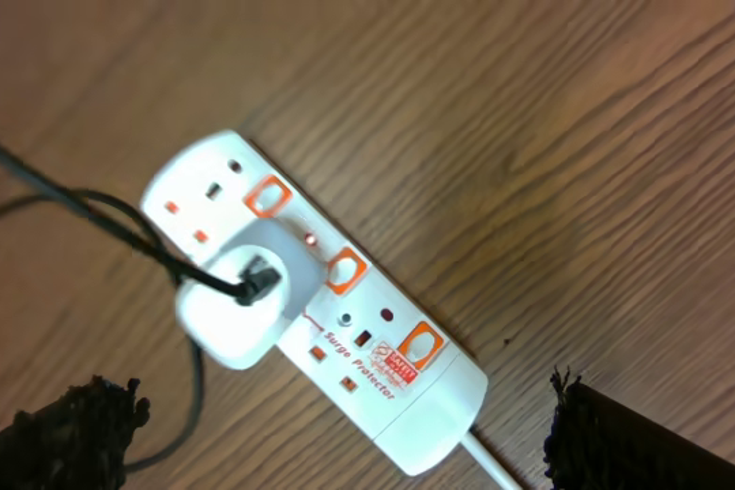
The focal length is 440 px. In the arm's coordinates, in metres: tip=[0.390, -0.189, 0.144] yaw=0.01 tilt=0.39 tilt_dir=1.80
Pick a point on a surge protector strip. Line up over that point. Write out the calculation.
Surge protector strip: pixel (374, 353)
Going straight down, the gripper lands at: (369, 299)
Offset right in the picture ≈ 0.003 m
Offset up in the picture ≈ -0.026 m
Picture right, in the arm's axes = (cos(yaw), sin(yaw)) = (cos(0.01), sin(0.01)) = (1.000, 0.010)
Picture up, in the arm's axes = (-sin(yaw), cos(yaw)) = (-0.010, 1.000)
Move = offset right * picture right + offset up * picture up = 0.003 * (1.000, 0.010) + (-0.026) * (-0.010, 1.000) = (0.003, -0.026) m
Goal = tip + move = (0.390, -0.189) + (0.003, -0.026) = (0.393, -0.215) m
Distance to move = sqrt(0.003^2 + (-0.026)^2) = 0.026 m
Lined up before the move (within 0.02 m)? 0.026 >= 0.02, so no
